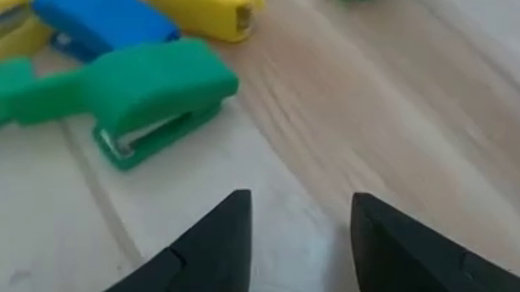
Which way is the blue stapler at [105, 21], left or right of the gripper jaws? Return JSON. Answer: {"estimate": "left"}
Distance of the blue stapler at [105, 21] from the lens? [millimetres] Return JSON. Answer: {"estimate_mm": 124}
